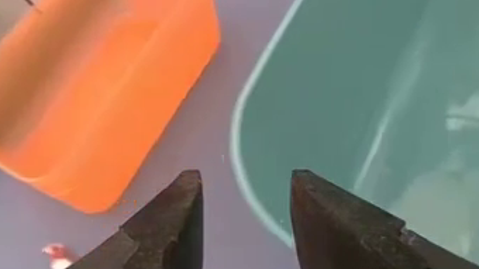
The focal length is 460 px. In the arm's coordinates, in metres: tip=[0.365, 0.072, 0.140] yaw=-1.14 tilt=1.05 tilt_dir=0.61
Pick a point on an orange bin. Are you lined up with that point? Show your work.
Orange bin: pixel (62, 109)
Where the gripper would land if it went straight down: (266, 237)
Error right in the picture: about -0.171 m
Error up in the picture: about 0.179 m
Picture right, in the arm's axes = (cos(yaw), sin(yaw)) = (cos(-1.14), sin(-1.14)) = (0.418, -0.909)
Picture up, in the arm's axes = (-sin(yaw), cos(yaw)) = (0.909, 0.418)
Move = error right * picture right + error up * picture up = -0.171 * (0.418, -0.909) + 0.179 * (0.909, 0.418) = (0.091, 0.230) m
Target = tip + move = (0.365, 0.072) + (0.091, 0.230) = (0.456, 0.302) m
Distance to move = sqrt(0.091^2 + 0.230^2) = 0.247 m
Lined up (within 0.02 m)? 0.247 >= 0.02, so no
